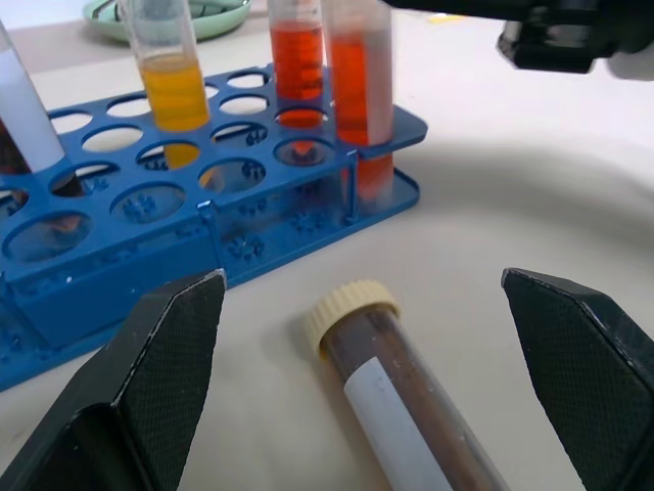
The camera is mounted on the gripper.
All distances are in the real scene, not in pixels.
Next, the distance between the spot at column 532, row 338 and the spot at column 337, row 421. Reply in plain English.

Straight-line distance, the spot at column 532, row 338 to the spot at column 337, row 421: 76 mm.

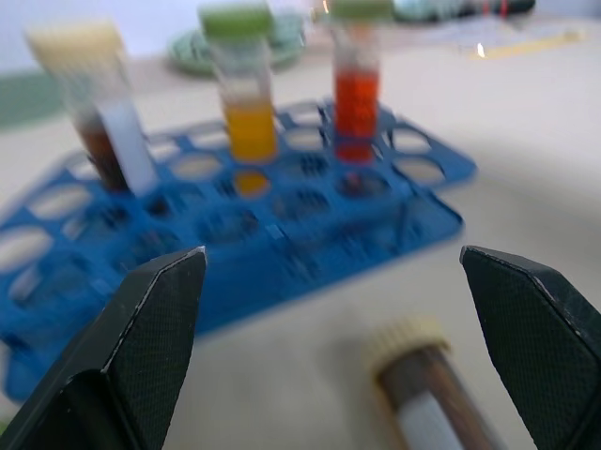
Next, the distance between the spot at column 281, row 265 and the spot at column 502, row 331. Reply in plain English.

Straight-line distance, the spot at column 281, row 265 to the spot at column 502, row 331: 105 mm.

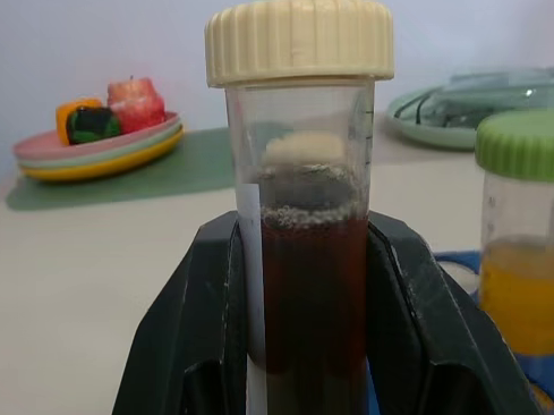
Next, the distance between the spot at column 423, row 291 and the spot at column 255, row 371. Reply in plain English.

Straight-line distance, the spot at column 423, row 291 to the spot at column 255, row 371: 38 mm.

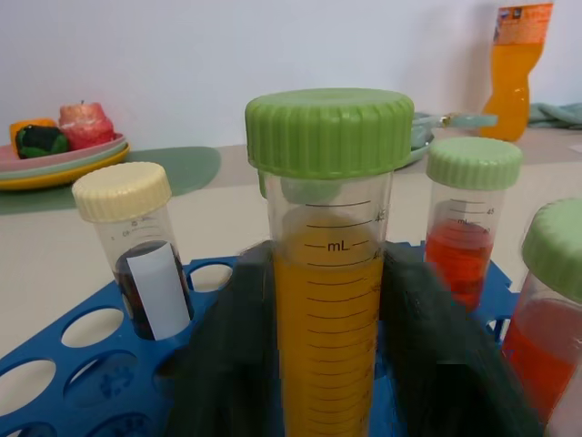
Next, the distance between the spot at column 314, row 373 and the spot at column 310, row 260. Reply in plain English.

Straight-line distance, the spot at column 314, row 373 to the spot at column 310, row 260: 34 mm.

